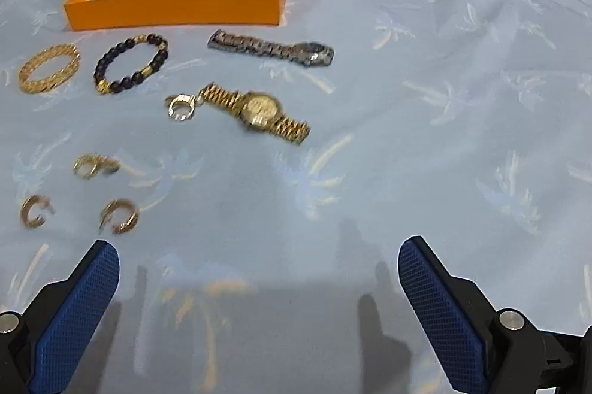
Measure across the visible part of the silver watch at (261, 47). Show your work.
True size ≈ 9.1 cm
Edges: (208, 41), (333, 57)
Size in pixels = sqrt((333 - 208)^2 + (57 - 41)^2) = 126 px
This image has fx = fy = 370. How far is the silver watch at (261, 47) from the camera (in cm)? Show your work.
Distance from the camera = focal length * true size / size in pixels = 370 * 9.1 / 126 = 26.7 cm
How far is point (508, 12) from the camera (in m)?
0.29
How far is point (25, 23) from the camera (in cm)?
35.3
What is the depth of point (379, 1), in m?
0.31
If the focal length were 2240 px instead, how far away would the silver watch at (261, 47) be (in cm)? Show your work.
Distance from the camera = focal length * true size / size in pixels = 2240 * 9.1 / 126 = 161.8 cm
